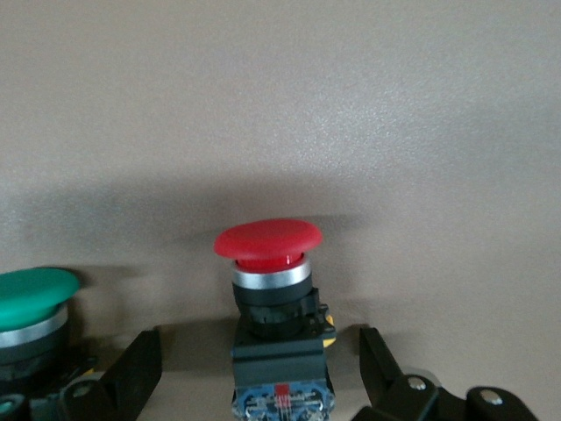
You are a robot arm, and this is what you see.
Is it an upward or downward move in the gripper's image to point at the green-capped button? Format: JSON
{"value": "up"}
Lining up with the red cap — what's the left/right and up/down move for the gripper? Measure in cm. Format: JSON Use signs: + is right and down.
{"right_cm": 0.5, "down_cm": -5.3}
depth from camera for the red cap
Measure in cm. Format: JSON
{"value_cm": 11.7}
